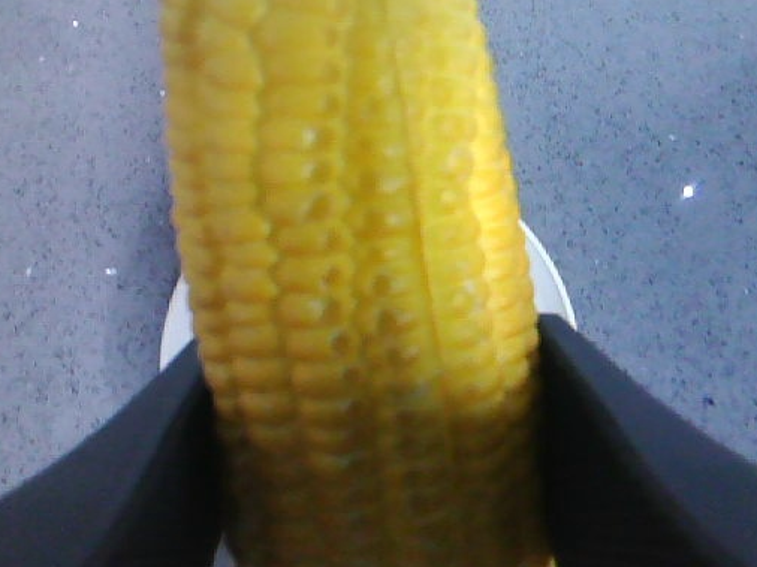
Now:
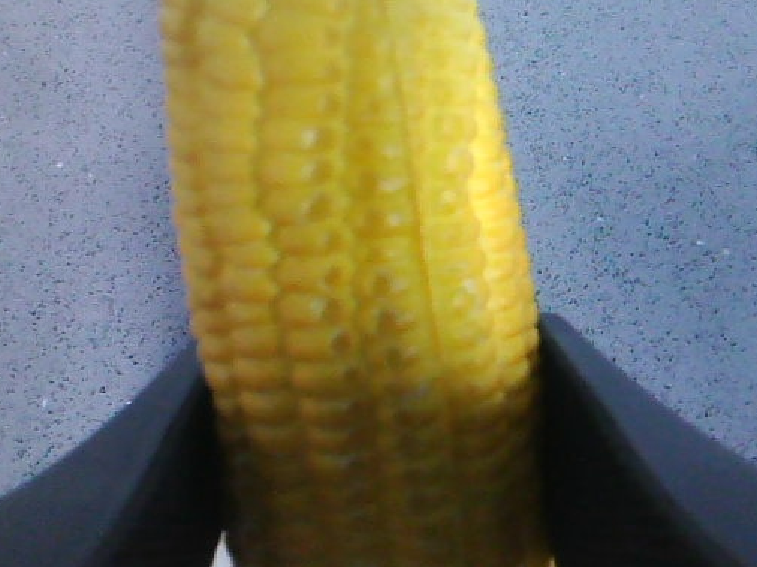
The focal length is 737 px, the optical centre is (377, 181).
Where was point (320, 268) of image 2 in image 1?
moved
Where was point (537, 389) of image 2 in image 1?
on the gripper
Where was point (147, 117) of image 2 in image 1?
[125, 16]
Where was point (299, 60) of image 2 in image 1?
moved
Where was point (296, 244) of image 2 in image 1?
moved
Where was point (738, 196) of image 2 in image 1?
[686, 89]
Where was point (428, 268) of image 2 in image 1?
moved
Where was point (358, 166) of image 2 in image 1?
moved
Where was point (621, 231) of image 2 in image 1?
[575, 119]
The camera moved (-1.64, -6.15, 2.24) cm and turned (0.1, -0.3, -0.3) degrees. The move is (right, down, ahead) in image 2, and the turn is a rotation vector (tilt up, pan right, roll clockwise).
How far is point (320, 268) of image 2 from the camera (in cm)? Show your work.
Same point in image 1: it moved, so can't triangulate
Depth ≈ 8.5 cm
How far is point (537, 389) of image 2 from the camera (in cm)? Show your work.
Same point in image 1: it moves with the camera, so can't triangulate
Depth ≈ 9.8 cm
